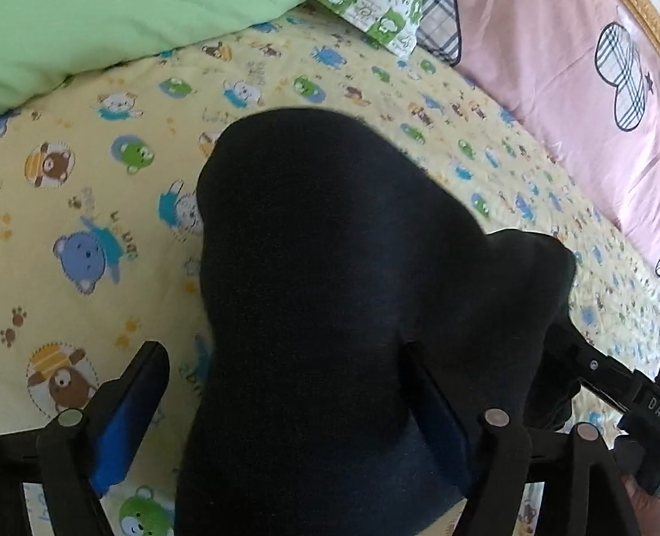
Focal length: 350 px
1. Need depth of point (367, 349) from the camera.
9.7 centimeters
2. The dark folded pants near (318, 297) are how far from the camera?
9.3 centimeters
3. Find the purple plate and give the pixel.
This photo doesn't show any purple plate.
4. At which pixel can you see the yellow bear-print sheet, and how far away, in centimetres?
(4, 268), 9.9 centimeters
